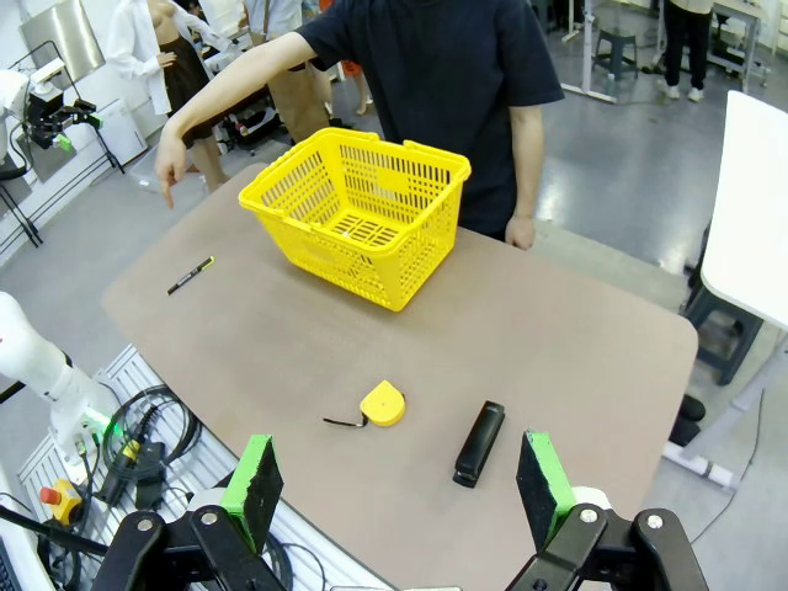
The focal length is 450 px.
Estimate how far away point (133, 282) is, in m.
0.97
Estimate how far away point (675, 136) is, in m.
2.56
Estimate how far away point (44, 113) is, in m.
0.60
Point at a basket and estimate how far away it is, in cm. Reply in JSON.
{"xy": [360, 209], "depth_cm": 94.6}
